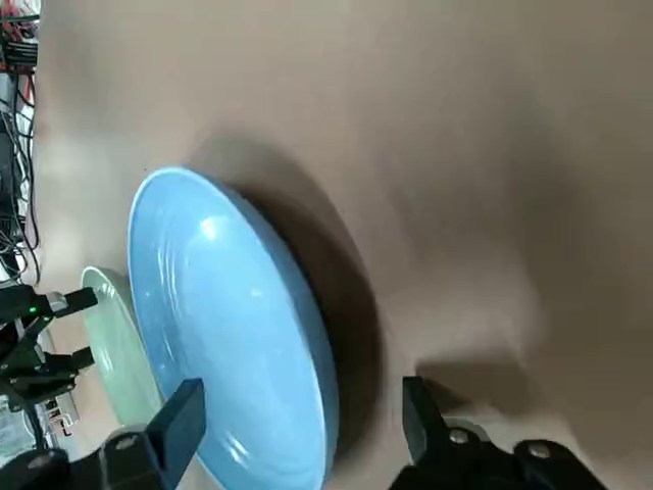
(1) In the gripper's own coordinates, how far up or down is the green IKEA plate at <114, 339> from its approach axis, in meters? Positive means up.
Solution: -0.057
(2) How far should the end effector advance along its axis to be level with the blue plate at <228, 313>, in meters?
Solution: 0.060
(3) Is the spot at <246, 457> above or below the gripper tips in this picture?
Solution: below
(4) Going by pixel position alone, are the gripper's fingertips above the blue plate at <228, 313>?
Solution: no
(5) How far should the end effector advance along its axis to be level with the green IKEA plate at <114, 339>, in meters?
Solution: 0.209
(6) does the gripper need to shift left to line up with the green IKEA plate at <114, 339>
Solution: yes
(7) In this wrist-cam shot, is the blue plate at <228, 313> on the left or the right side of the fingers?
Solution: left
